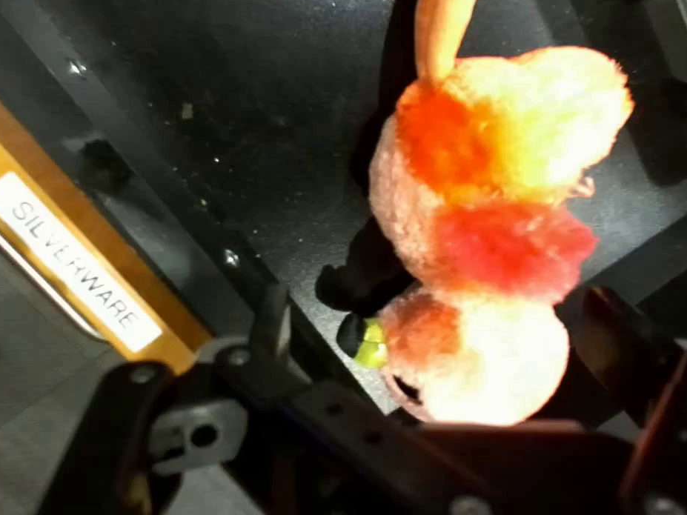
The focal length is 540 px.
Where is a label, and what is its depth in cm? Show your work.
Pixel: (72, 259)
Opposite edges: (58, 276), (85, 249)
Span in pixels = √((85 − 58)² + (276 − 249)²) = 38 px
True span ≈ 1.3 cm
Depth = focal length × true span ÷ span in pixels = 540 × 1.3 ÷ 38 = 18.5 cm
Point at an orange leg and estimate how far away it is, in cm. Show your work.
Pixel: (445, 27)
Opposite edges: (415, 21), (464, 33)
Span in pixels = √((464 − 415)² + (33 − 21)²) = 50 px
True span ≈ 1.9 cm
Depth = focal length × true span ÷ span in pixels = 540 × 1.9 ÷ 50 = 20.5 cm
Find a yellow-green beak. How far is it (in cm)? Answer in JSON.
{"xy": [371, 343], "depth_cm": 25.6}
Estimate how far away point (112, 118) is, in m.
0.211
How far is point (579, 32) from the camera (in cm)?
25.8
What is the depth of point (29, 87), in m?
0.180
